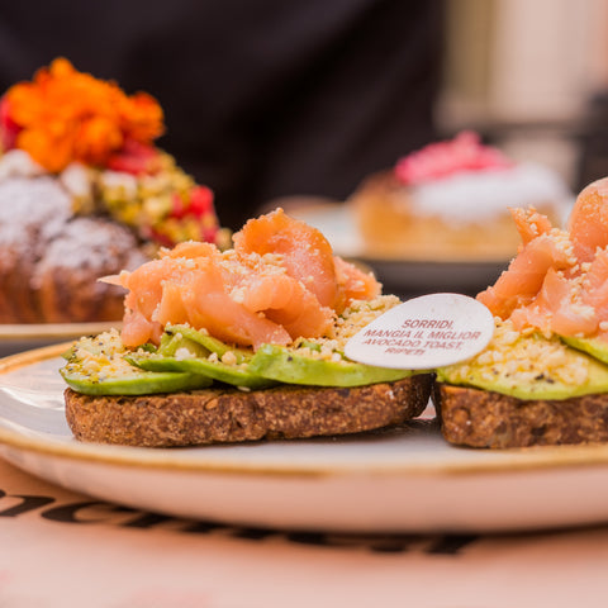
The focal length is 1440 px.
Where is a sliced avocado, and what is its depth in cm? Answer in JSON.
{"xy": [317, 369], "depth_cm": 40.6}
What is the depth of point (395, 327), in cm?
42.2
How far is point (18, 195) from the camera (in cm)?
62.9
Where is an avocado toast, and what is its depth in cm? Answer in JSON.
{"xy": [238, 348], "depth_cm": 42.0}
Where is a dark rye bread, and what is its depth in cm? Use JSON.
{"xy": [245, 413], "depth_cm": 41.1}
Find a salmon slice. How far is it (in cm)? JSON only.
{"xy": [243, 286], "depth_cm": 42.8}
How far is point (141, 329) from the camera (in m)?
0.43
